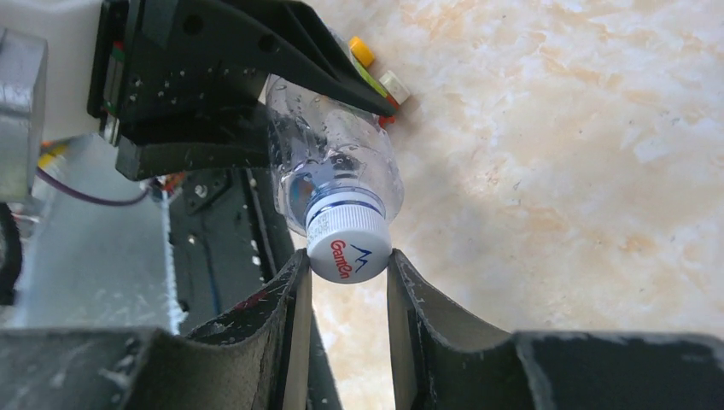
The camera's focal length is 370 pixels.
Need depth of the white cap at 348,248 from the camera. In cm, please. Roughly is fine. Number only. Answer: 13
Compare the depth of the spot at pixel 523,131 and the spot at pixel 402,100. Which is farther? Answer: spot at pixel 402,100
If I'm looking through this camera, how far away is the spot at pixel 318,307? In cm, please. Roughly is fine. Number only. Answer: 29
